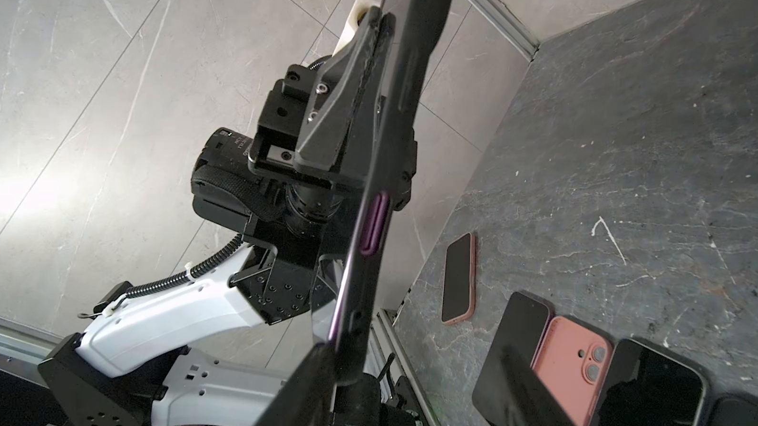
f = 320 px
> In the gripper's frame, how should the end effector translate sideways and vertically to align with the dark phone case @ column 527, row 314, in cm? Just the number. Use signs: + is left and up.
[-14.7, -24.1]
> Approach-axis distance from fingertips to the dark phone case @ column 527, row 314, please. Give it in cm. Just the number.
22.3
